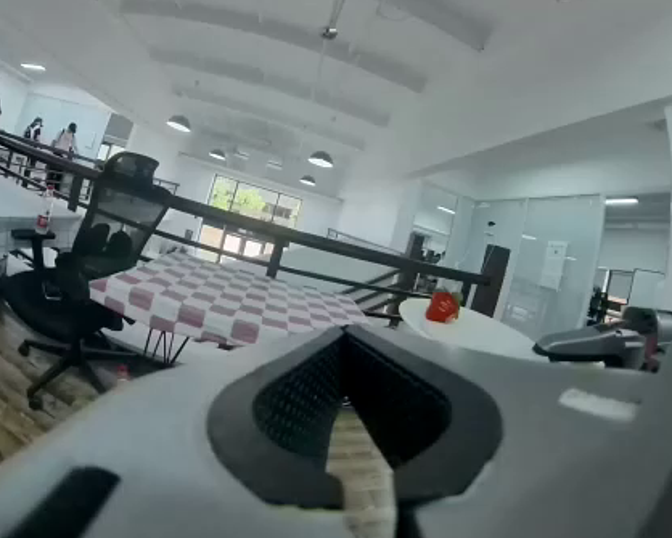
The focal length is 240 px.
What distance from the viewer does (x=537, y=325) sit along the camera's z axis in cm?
316.6

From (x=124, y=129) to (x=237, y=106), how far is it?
3.45 m

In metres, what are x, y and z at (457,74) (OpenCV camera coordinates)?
(1.787, -2.697, 2.542)

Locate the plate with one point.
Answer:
[500,331]

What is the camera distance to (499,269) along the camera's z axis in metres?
1.94

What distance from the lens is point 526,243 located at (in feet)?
11.59

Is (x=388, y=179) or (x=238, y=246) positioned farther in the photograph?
(x=238, y=246)

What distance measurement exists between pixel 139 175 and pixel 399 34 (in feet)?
11.64

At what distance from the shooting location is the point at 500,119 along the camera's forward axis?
1903mm

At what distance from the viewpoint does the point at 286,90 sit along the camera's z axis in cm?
416.3

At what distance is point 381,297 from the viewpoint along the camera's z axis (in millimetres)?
3475

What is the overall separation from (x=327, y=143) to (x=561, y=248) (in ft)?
19.34

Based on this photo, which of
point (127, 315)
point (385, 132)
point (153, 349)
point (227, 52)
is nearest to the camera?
point (127, 315)

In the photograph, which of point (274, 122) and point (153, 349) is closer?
point (153, 349)

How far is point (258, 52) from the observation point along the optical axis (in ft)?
10.47

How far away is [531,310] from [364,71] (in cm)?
486.4

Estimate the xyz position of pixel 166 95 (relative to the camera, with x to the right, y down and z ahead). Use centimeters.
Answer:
(-460.4, -436.5, 457.8)

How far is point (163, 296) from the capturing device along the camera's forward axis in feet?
2.49
